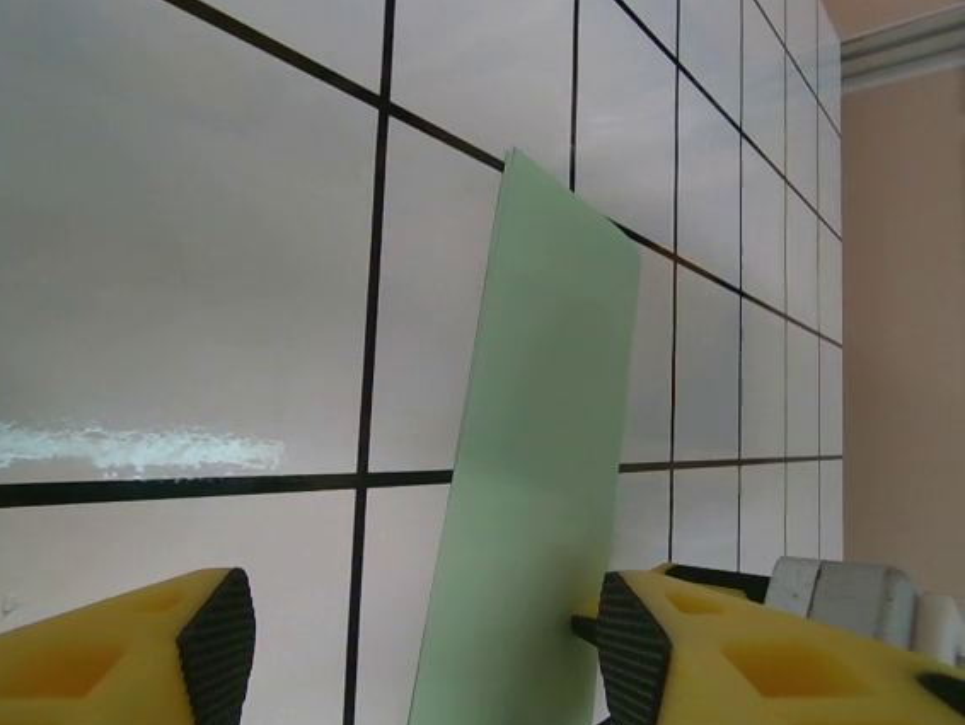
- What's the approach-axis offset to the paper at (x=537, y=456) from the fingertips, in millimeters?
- 125 millimeters
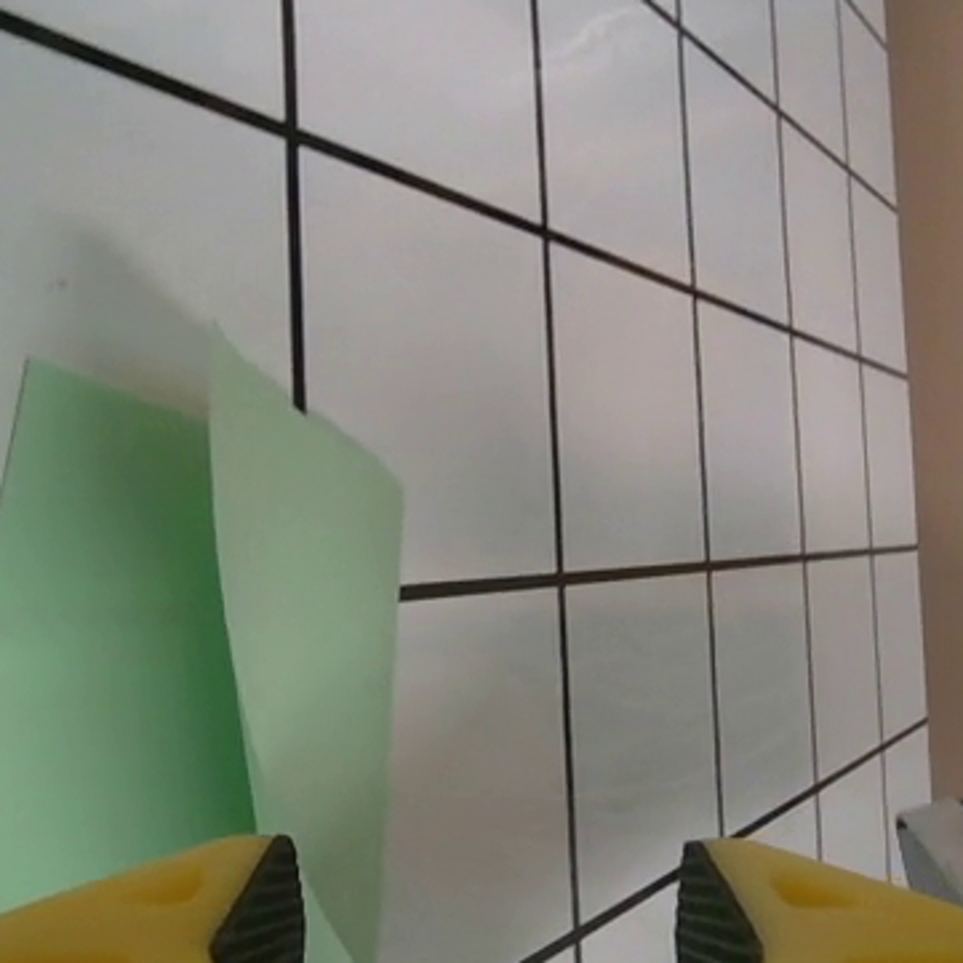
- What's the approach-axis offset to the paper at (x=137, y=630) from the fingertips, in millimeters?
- 89 millimeters
